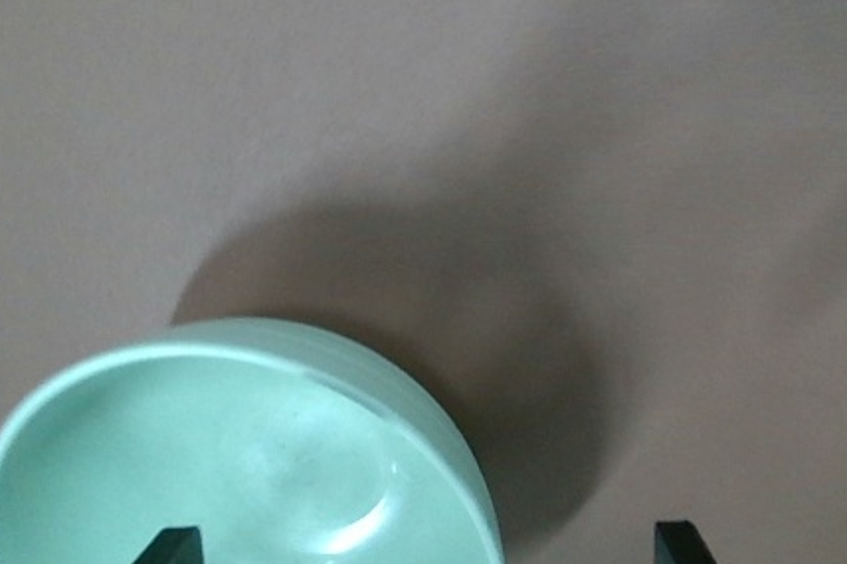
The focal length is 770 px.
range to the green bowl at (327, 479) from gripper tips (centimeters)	6.7
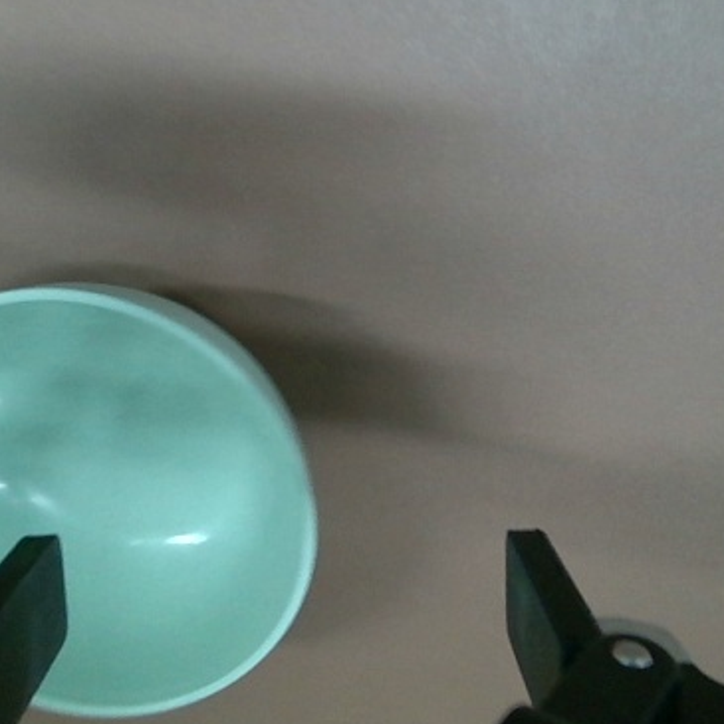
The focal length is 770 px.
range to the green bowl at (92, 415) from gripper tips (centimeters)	12.0
